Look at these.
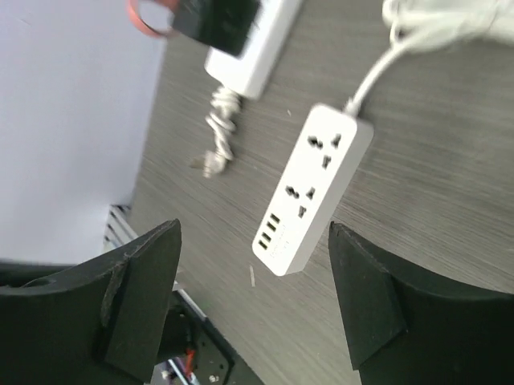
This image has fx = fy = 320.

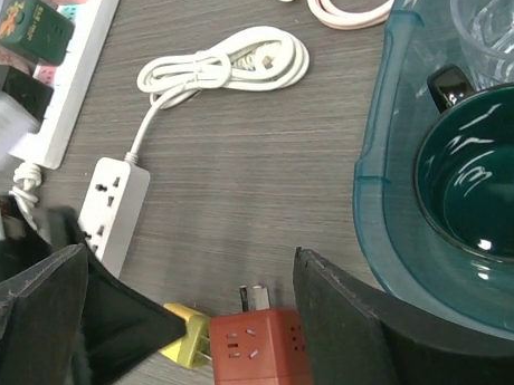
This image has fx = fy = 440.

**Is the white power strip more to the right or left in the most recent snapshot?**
left

